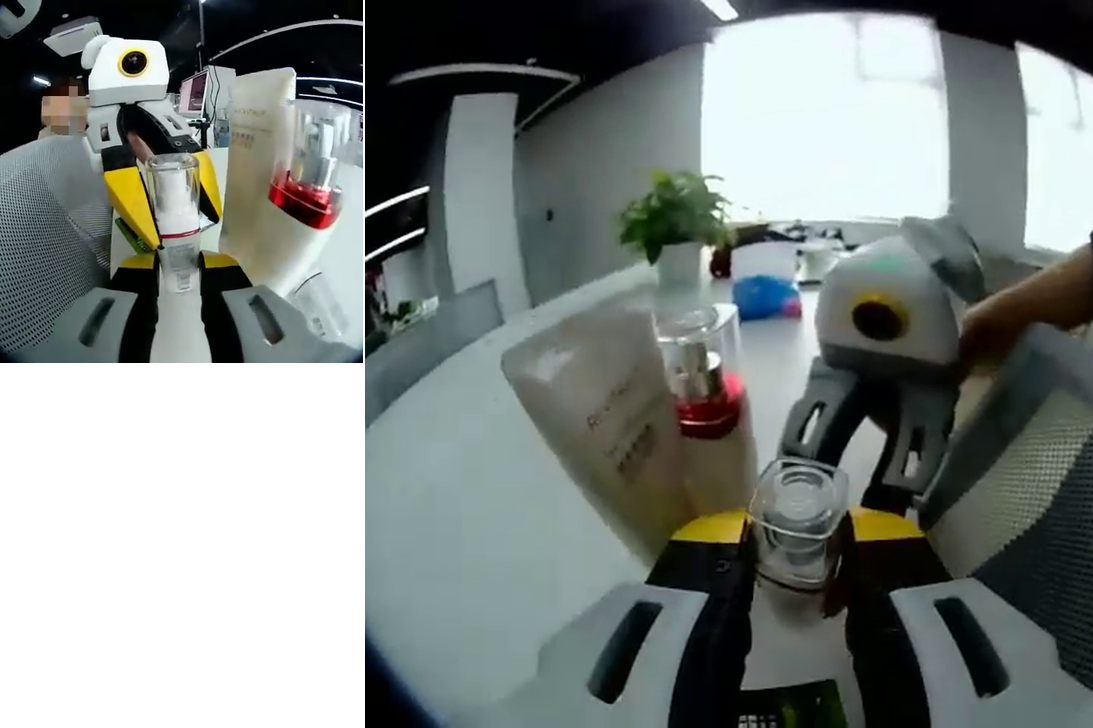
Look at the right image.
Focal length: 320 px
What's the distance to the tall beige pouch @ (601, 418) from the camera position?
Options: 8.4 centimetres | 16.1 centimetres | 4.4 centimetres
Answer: 8.4 centimetres
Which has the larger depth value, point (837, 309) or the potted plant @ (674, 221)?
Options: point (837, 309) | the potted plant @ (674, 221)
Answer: the potted plant @ (674, 221)
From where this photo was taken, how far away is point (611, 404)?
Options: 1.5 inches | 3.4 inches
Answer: 3.4 inches
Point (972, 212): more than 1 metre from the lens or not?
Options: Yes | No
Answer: Yes
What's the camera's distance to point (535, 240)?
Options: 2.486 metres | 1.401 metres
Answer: 2.486 metres
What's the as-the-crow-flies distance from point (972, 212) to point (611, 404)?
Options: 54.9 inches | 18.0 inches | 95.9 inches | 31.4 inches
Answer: 95.9 inches
